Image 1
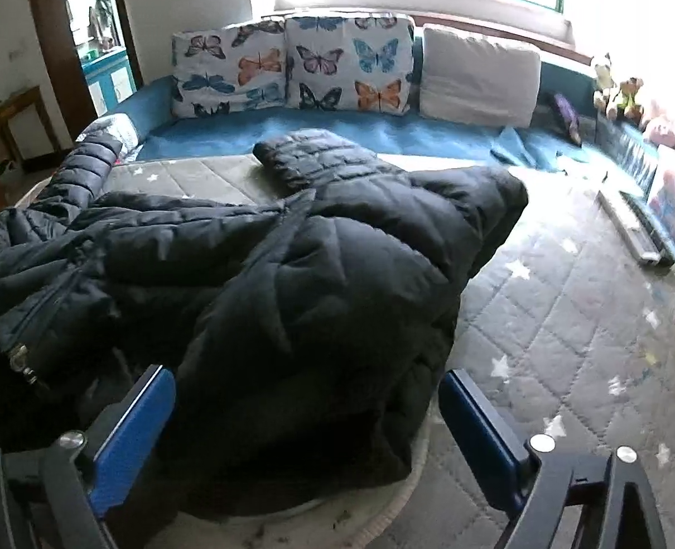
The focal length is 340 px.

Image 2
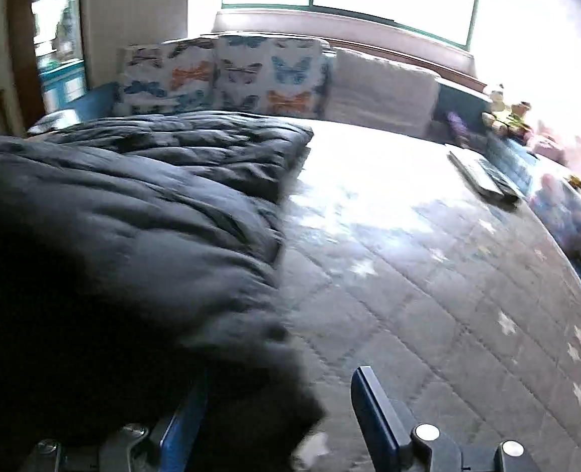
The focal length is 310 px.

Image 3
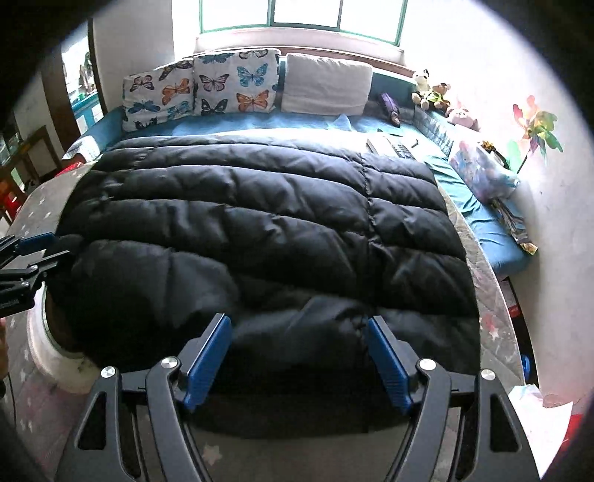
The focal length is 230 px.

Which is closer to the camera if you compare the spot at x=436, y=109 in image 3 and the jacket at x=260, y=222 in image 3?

The jacket at x=260, y=222 in image 3

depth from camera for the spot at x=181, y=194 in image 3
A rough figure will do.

157 mm

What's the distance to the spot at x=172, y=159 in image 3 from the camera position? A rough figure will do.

186 mm

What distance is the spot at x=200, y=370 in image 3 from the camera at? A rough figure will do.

72 mm

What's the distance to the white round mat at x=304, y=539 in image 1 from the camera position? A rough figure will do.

149 mm

